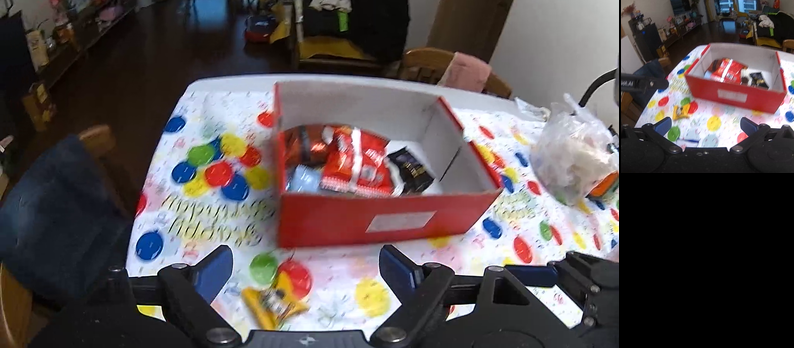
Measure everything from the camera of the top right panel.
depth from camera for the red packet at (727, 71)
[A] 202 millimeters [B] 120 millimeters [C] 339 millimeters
C
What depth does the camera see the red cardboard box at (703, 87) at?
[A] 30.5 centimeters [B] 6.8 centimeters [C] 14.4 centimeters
A
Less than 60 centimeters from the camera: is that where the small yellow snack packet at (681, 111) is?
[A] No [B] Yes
B
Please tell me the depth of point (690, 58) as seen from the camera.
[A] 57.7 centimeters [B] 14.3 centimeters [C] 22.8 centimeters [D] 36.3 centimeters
A
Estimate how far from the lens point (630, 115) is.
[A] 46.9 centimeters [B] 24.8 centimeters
A
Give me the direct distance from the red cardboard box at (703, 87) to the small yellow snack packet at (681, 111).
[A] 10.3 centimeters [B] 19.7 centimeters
A
